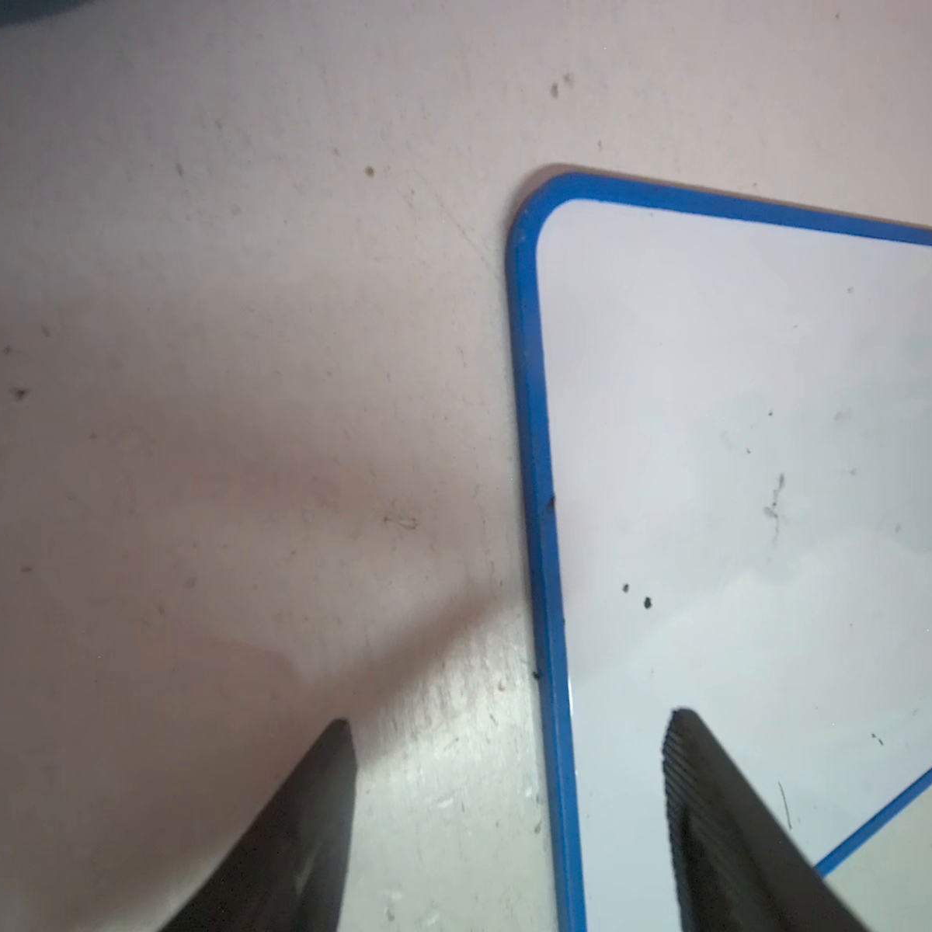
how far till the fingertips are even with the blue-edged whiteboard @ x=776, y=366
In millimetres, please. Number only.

97

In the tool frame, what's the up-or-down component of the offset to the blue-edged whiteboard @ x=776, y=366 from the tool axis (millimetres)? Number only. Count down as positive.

-38

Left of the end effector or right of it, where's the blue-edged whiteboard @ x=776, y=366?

right

